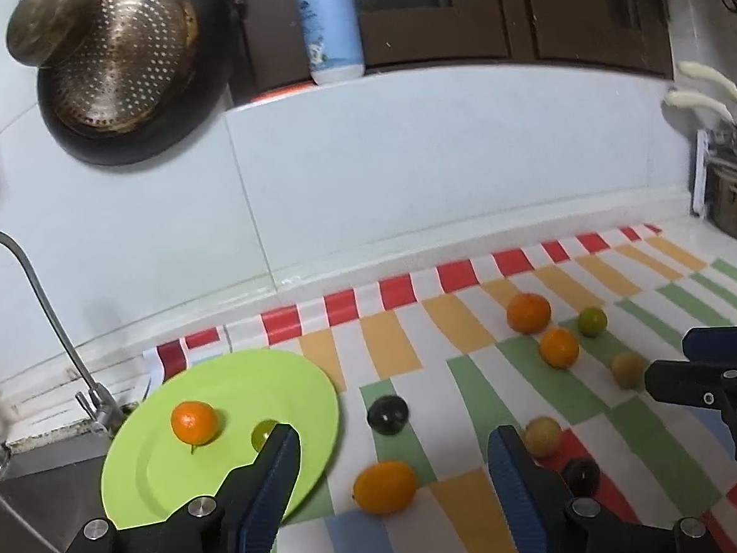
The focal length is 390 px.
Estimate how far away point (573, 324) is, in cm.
34.8
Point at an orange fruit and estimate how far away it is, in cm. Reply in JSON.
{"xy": [384, 487], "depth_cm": 21.2}
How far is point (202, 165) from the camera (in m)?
0.335
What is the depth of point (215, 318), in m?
0.405
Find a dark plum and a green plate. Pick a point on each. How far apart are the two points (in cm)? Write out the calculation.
Dark plum: pixel (387, 413), depth ~ 26.7 cm
Green plate: pixel (273, 385), depth ~ 33.0 cm
Offset across the image ~ 10.3 cm
Depth offset = 33.0 - 26.7 = 6.3 cm
Straight-line distance = sqrt(offset across the image**2 + depth offset**2) = sqrt(10.3**2 + 6.3**2) = 12.1 cm
